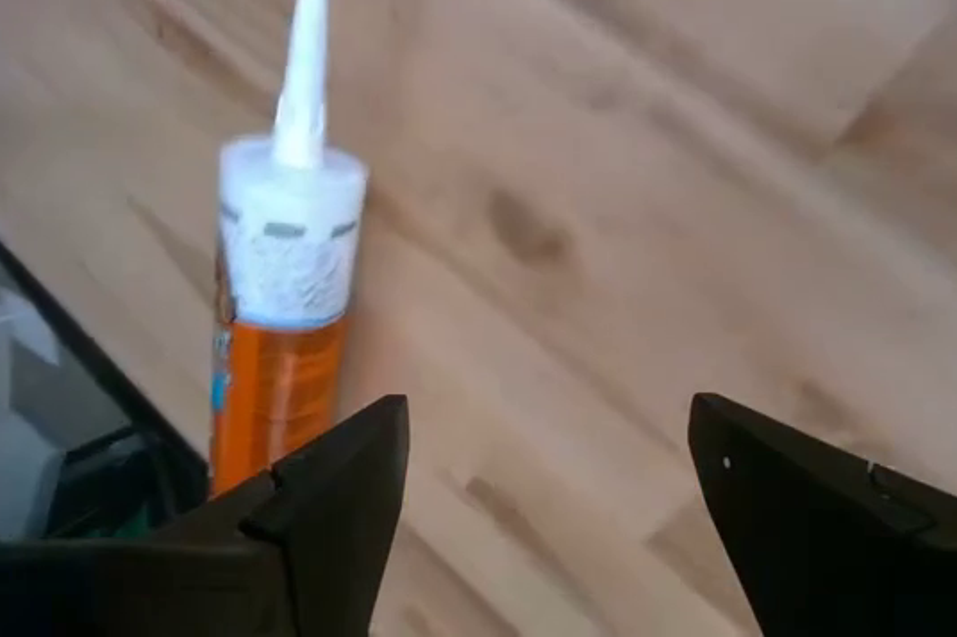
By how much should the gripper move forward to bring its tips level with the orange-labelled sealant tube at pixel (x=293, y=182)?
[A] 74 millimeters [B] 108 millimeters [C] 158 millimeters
[B] 108 millimeters
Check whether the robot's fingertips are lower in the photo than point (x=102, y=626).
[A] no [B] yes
[A] no
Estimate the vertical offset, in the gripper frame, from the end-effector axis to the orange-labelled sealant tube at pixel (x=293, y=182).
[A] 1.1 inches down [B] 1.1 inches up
[B] 1.1 inches up
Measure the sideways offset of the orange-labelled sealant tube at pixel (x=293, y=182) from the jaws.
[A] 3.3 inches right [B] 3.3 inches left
[B] 3.3 inches left
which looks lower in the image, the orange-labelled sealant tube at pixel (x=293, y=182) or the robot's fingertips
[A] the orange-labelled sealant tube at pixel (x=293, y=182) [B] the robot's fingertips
[B] the robot's fingertips
